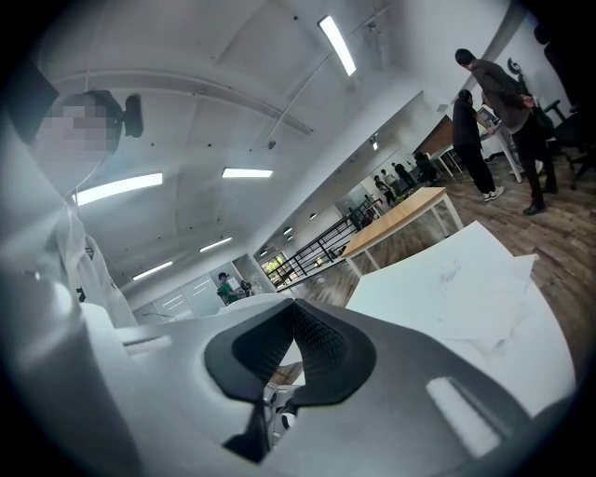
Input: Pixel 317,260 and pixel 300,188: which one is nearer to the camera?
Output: pixel 300,188
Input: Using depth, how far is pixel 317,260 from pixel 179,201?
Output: 4.06 metres
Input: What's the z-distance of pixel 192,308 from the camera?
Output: 3.57 metres
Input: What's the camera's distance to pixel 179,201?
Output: 2.58 metres
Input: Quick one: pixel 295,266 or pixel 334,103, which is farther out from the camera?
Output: pixel 295,266
